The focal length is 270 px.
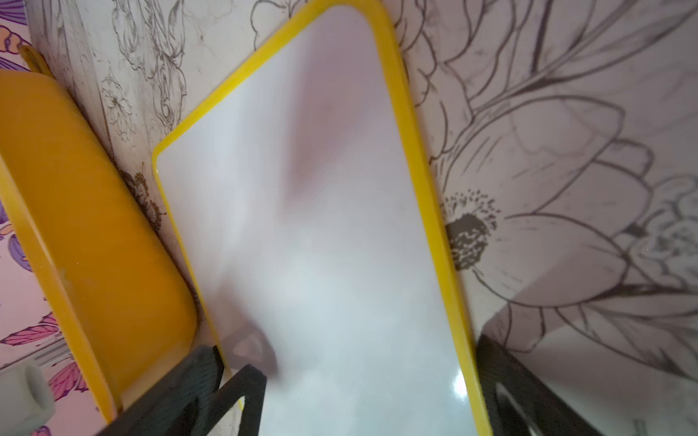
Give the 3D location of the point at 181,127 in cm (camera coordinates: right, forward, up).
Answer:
(-11.1, 17.5, 5.6)

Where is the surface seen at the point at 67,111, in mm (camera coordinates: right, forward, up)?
(-278, 258, 98)

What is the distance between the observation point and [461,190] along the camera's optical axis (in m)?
0.087

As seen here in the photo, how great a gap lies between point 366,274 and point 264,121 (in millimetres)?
83

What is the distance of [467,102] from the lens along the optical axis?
78mm

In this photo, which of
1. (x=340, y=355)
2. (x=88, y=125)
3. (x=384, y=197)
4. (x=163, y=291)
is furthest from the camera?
(x=88, y=125)

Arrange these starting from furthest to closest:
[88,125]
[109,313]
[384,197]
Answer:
[88,125], [109,313], [384,197]

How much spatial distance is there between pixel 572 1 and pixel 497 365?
0.303ft

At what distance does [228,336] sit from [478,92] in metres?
0.238

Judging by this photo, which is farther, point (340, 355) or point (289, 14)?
point (340, 355)

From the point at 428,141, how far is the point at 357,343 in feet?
0.316

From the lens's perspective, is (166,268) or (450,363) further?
(166,268)

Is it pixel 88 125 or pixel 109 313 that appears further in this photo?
pixel 88 125

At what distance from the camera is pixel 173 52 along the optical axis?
0.514 feet

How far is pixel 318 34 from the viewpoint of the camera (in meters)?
0.099

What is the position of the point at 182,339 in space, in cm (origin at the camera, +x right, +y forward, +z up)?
(-13.6, 22.4, -9.3)

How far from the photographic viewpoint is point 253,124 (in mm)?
133

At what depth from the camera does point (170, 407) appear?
0.074m

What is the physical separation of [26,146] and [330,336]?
0.921 feet

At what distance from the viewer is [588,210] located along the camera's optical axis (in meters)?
0.071

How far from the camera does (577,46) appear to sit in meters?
0.063

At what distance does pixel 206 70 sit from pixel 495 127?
0.478 feet

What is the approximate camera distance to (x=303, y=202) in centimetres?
12.9
